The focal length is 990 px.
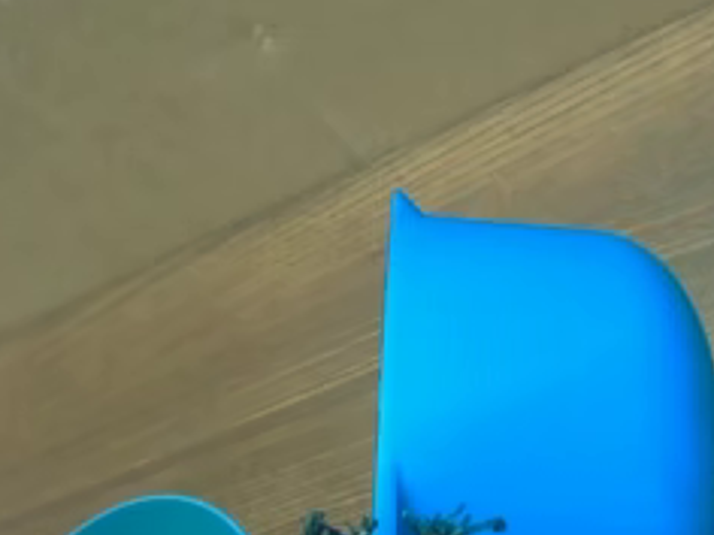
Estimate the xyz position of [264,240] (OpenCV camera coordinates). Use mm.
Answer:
(-60, -19, 655)

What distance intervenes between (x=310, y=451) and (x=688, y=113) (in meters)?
0.28

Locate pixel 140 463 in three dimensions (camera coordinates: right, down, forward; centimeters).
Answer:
(-12.9, 11.8, 60.6)

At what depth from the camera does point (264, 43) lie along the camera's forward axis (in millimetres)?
568

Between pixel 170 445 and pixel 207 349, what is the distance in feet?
0.21

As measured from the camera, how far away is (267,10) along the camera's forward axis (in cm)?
55.0

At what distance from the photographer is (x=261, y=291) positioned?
631 mm

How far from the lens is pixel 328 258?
61.3 cm

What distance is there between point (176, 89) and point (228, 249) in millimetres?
127

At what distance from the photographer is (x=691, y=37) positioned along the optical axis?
0.55m

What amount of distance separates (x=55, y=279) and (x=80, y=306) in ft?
0.09

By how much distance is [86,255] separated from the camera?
699mm

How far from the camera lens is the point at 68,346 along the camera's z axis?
71.3cm

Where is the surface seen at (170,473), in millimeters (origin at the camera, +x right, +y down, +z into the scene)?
(-108, 120, 588)

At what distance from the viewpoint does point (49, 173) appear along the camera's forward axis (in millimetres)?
640

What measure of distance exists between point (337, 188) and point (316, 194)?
17mm

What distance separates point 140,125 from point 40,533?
0.26m

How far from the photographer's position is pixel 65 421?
668 millimetres
